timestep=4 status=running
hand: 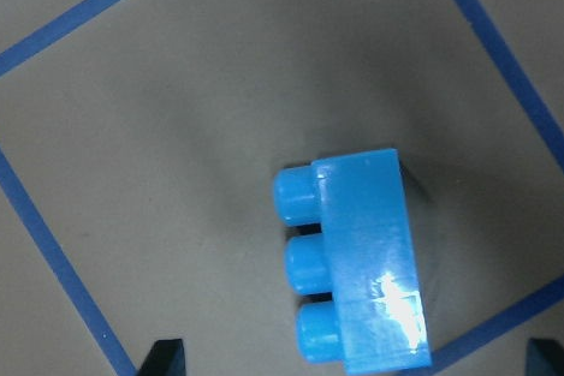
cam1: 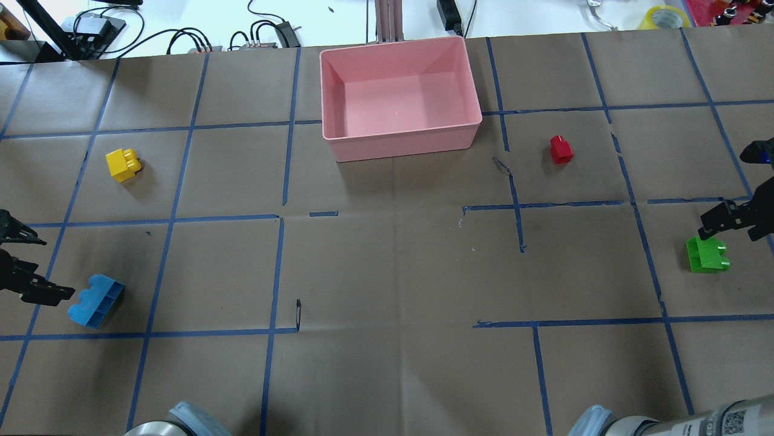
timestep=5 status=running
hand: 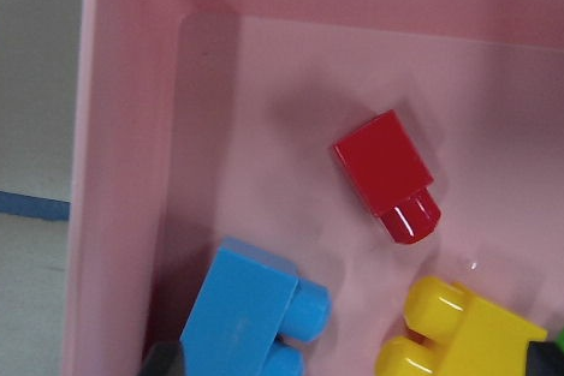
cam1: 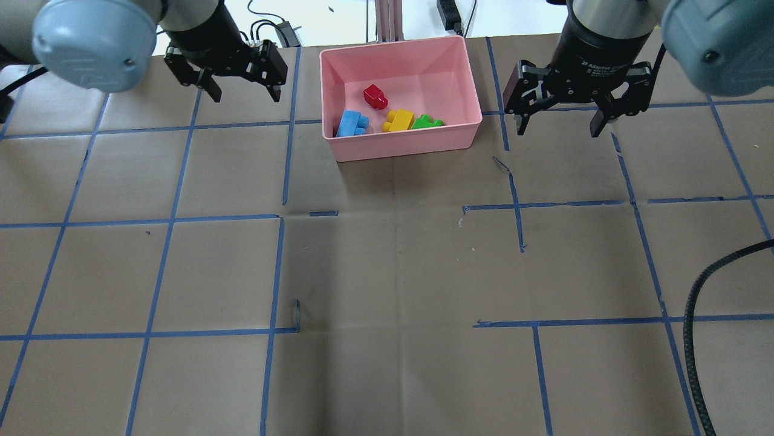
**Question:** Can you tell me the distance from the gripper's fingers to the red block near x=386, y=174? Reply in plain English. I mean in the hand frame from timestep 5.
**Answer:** Distance from the fingertips to the red block near x=386, y=174: 0.122 m.

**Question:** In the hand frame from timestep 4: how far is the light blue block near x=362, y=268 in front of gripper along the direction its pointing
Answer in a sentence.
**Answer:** The gripper's remaining advance to be level with the light blue block near x=362, y=268 is 0.069 m.

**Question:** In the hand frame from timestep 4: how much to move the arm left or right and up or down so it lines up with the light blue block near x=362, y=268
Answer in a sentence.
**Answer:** The end effector points straight at the light blue block near x=362, y=268 after shifting 0.006 m right and 0.001 m up.

